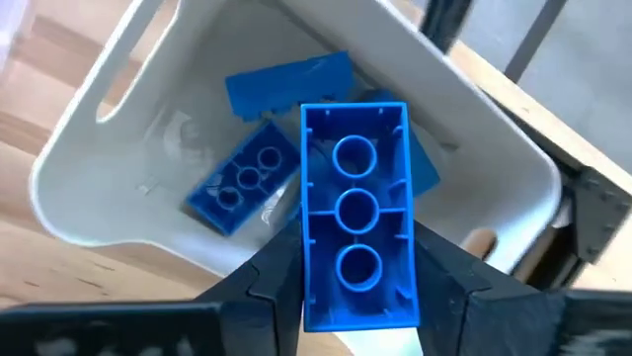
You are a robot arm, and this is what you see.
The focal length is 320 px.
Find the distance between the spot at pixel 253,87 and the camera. Approx. 16.0cm.
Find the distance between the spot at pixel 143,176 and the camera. Approx. 19.2cm.
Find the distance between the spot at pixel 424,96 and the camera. Approx. 17.2cm.
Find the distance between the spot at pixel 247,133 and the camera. Approx. 19.9cm.
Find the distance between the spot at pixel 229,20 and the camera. Approx. 17.7cm.
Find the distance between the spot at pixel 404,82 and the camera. Approx. 17.2cm.
